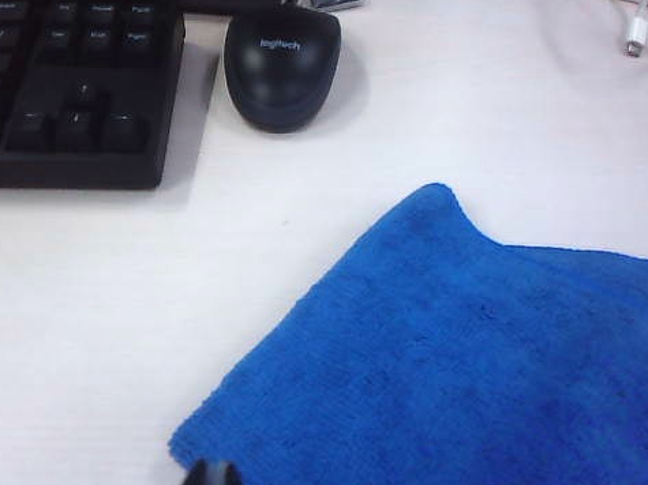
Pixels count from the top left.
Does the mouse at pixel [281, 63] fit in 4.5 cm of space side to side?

no

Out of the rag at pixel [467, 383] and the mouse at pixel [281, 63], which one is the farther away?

the mouse

